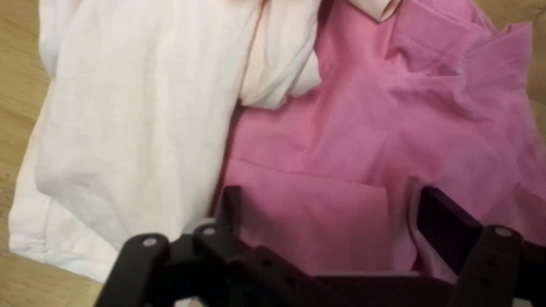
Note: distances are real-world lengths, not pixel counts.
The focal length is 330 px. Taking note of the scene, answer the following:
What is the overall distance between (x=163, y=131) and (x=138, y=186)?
0.03m

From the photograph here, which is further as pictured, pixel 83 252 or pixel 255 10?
pixel 83 252

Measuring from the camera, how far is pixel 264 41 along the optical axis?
0.475ft

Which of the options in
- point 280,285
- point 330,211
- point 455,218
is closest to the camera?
point 280,285

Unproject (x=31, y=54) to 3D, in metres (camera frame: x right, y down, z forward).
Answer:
(-0.150, -0.061, 0.205)

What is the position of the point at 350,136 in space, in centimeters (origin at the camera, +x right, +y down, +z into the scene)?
(3.6, -0.8, 15.6)

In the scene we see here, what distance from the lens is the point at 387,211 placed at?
0.15 meters

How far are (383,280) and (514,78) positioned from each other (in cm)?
13.1

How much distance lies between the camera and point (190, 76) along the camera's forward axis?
0.14 m

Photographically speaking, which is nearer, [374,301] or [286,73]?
[374,301]

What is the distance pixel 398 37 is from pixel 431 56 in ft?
0.06

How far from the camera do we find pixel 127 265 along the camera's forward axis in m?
0.10

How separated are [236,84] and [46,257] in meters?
0.15

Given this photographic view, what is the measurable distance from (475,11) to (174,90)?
0.490 feet

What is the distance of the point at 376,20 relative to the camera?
0.523 feet

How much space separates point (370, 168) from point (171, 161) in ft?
0.30

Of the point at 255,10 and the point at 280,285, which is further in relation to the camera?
the point at 255,10

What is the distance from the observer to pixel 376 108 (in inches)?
6.18

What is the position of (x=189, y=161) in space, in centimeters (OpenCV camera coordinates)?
(-3.7, 0.4, 14.7)

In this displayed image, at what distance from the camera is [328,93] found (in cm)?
16.0

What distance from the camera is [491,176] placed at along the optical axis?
0.523 ft

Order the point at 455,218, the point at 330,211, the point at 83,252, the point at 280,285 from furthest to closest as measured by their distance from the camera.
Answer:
1. the point at 83,252
2. the point at 330,211
3. the point at 455,218
4. the point at 280,285

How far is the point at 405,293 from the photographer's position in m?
0.09
